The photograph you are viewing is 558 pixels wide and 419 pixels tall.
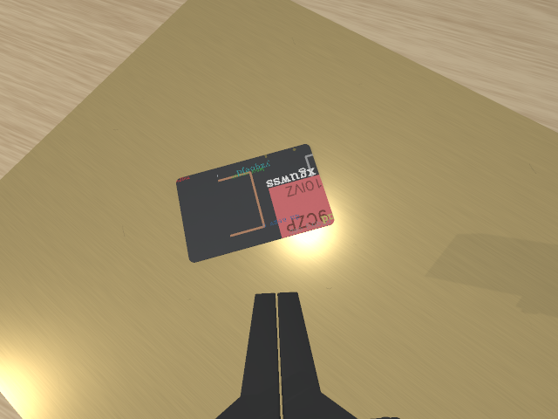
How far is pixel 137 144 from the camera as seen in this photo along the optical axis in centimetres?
20.0

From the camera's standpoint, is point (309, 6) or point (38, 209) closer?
point (38, 209)

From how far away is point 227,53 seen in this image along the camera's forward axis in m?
0.217

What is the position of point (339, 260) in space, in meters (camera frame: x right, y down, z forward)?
(0.033, 0.028, 0.168)

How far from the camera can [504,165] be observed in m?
0.178

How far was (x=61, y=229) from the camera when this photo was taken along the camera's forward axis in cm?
18.5

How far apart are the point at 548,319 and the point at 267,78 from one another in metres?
0.210

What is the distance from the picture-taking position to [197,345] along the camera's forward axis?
16.0 centimetres

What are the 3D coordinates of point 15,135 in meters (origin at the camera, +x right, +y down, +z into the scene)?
(-0.181, -0.050, 0.209)

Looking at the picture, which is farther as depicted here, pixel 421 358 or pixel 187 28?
pixel 187 28

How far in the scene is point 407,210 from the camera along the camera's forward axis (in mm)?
174

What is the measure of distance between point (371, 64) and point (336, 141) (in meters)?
0.064

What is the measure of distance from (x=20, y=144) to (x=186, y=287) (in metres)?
0.156

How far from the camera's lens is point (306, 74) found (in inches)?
8.16

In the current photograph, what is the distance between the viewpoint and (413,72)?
0.662 feet

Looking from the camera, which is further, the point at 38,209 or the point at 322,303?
the point at 38,209

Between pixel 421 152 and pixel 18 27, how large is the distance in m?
0.315
